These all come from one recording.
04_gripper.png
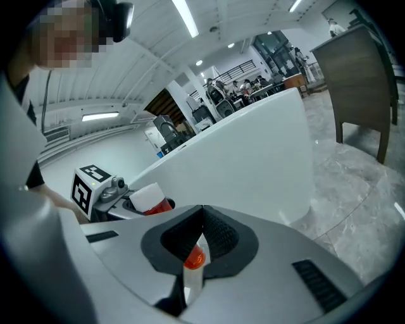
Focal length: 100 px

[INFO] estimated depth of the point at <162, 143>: 5.43 meters
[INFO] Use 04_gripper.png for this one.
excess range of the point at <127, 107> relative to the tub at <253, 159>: 2.55 meters
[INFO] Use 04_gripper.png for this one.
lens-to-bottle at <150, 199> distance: 0.13 meters
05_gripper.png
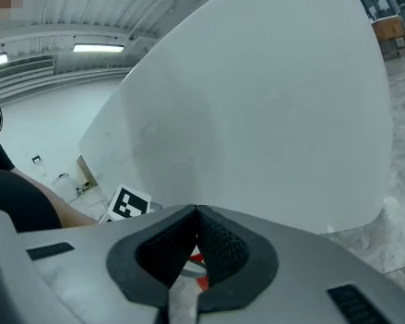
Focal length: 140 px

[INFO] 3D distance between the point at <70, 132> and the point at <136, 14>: 3.12 meters
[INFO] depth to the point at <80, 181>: 2.64 meters
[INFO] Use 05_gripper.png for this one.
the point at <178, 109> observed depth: 0.32 meters
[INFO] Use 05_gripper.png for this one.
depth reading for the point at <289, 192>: 0.30 meters
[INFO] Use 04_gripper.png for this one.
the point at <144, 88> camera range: 2.54 meters
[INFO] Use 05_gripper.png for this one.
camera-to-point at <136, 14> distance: 1.78 meters
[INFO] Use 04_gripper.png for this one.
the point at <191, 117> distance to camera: 3.48 meters
